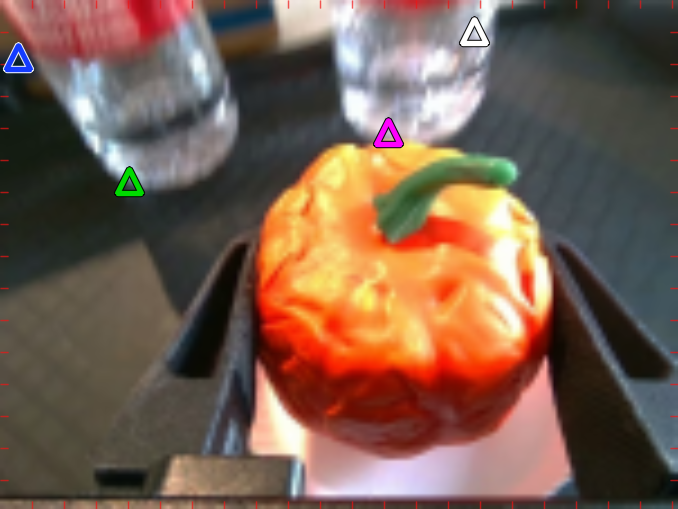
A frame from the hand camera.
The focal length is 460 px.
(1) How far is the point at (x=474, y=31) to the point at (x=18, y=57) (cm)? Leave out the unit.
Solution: 26.0
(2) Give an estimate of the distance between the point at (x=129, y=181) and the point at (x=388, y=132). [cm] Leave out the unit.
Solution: 13.1
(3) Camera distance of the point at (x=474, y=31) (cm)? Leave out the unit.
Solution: 19.8
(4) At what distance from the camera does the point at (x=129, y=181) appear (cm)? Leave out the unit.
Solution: 22.8
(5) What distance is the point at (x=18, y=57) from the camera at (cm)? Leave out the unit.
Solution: 27.2
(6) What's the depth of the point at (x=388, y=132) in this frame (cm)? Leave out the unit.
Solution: 22.5
